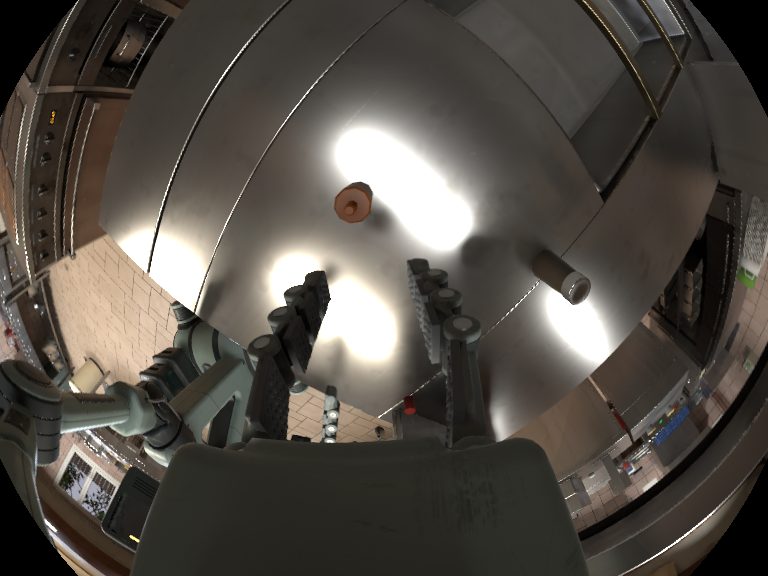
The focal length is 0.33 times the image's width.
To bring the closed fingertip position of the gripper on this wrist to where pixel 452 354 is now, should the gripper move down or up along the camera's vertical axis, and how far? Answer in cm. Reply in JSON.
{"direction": "down", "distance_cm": 1.9}

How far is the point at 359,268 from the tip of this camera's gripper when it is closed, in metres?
0.125

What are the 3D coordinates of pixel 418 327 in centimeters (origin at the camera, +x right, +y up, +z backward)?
(4.3, -4.9, -30.9)

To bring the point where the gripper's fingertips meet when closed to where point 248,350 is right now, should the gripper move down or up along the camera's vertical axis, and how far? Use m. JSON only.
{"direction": "down", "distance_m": 0.022}

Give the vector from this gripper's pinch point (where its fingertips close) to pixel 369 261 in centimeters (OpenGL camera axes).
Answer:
(-0.5, 3.1, -11.9)

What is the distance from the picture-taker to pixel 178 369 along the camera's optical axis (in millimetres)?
618

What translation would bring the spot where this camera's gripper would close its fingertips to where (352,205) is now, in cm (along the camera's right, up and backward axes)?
(-1.0, 5.5, -0.4)

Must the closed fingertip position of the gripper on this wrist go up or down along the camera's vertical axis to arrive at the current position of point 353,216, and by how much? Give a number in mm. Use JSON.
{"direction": "up", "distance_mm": 55}

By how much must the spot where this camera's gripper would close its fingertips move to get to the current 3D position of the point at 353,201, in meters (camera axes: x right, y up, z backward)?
(-0.011, 0.062, -0.016)

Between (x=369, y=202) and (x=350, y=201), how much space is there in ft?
0.047

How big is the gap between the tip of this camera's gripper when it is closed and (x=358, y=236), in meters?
0.120

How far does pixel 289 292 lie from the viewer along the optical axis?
13.5 cm

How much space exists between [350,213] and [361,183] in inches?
2.68

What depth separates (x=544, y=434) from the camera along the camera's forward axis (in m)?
1.290

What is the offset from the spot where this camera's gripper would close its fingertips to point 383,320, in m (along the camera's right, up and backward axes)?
(0.010, -0.036, -0.154)

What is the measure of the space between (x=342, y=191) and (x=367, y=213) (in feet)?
0.079

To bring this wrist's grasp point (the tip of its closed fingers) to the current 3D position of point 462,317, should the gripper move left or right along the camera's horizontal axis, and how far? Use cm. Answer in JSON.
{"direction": "right", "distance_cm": 4.1}

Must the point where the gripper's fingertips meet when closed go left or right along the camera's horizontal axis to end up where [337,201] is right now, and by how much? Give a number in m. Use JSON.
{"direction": "left", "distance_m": 0.023}

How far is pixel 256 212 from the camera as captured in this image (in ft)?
0.780

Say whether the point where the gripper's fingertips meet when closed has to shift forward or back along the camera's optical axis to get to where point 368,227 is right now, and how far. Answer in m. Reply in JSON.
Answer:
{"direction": "forward", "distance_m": 0.101}
